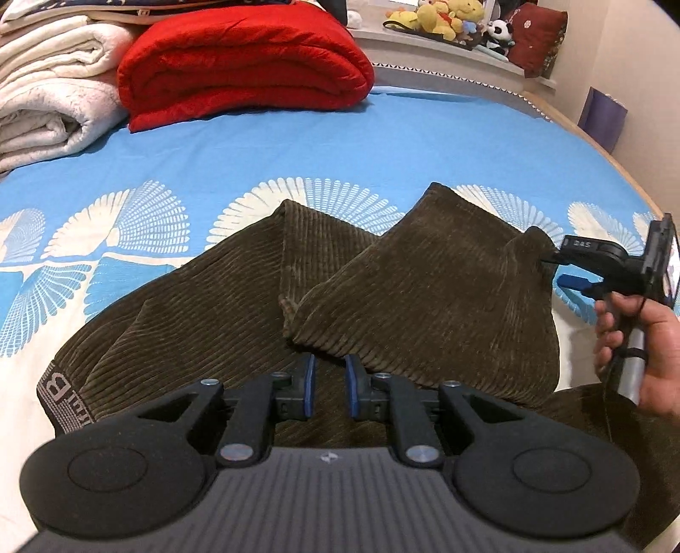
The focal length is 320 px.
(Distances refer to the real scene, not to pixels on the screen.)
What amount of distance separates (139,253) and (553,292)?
0.57 m

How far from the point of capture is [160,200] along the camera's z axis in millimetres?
424

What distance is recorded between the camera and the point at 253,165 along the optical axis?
491mm

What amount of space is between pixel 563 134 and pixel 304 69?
894 millimetres

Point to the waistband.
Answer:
(59, 395)

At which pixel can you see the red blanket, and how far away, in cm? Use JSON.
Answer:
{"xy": [242, 64], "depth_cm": 51.8}

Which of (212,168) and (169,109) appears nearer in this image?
(212,168)

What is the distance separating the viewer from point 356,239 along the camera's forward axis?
36.6cm

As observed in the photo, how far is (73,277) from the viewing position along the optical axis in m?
0.32

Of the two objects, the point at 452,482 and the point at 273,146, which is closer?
the point at 452,482

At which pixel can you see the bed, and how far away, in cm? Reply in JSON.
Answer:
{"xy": [382, 141], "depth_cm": 57.8}

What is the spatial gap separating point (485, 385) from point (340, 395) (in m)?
0.13

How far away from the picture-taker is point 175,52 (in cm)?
45.3

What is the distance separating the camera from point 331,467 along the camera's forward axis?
0.06 metres

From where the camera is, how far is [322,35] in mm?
501

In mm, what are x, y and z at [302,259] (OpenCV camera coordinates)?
(-33, -28, 348)

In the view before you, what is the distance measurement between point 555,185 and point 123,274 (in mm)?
826

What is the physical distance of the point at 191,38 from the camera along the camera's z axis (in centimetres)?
43.6

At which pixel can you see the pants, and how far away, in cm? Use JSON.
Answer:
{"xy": [212, 306], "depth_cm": 30.3}

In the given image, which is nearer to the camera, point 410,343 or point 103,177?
point 410,343

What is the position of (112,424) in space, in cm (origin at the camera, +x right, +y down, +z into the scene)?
(-5.5, 3.5, 6.0)
